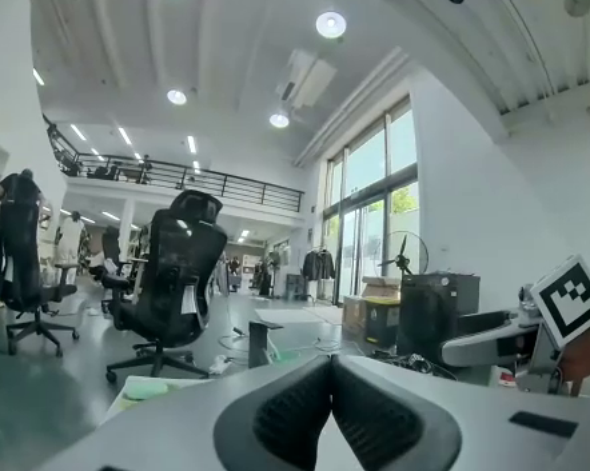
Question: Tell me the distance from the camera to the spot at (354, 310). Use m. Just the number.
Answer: 2.83

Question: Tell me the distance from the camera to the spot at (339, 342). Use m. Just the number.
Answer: 2.26

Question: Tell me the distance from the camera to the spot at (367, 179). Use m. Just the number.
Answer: 4.69

